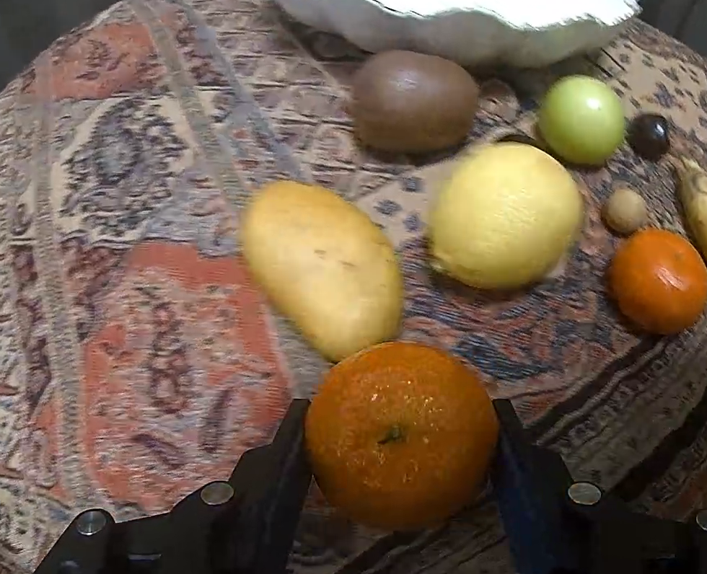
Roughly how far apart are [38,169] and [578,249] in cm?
31.4

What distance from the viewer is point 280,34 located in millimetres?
280

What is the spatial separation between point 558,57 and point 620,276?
0.143 meters

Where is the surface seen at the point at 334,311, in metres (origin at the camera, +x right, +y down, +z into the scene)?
(-0.006, 0.008, 0.148)

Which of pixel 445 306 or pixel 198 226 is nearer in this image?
pixel 445 306

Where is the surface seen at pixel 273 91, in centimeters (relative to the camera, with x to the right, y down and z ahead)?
(-5.0, -11.7, 24.7)

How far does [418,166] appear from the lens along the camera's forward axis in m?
0.213

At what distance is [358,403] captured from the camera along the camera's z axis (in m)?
0.093

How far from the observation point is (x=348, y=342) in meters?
0.147

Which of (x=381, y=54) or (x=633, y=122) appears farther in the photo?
(x=633, y=122)

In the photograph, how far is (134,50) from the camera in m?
0.284

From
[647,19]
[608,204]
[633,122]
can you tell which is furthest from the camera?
[647,19]

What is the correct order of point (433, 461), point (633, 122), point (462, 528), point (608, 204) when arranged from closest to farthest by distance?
point (433, 461)
point (462, 528)
point (608, 204)
point (633, 122)

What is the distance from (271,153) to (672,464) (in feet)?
0.780

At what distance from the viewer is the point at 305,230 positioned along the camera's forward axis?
0.155 m

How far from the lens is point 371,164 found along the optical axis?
216mm

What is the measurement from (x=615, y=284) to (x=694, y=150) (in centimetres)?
16.2

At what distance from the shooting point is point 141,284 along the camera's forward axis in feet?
0.600

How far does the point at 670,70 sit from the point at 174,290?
15.54 inches

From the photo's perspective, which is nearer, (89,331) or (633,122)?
(89,331)

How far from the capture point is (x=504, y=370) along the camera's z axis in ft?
0.530

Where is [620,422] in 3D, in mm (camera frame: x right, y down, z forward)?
(105, 54, 148)

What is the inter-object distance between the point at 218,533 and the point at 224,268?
0.133m
